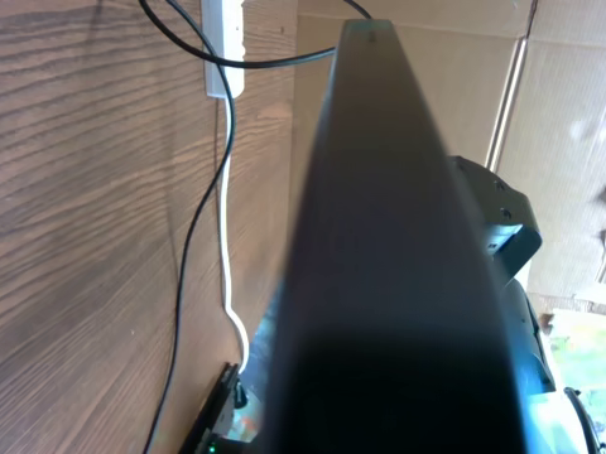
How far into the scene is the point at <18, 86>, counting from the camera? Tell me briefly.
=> Measured from the camera, the point at <18, 86> is 23.2 cm away.
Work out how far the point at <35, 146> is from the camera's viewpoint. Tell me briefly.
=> The estimated depth of the point at <35, 146> from the camera is 24.8 cm.
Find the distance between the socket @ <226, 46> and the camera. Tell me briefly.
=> The estimated depth of the socket @ <226, 46> from the camera is 43.1 cm.
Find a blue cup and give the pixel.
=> I'd need a view that shows the blue cup, and this one doesn't.
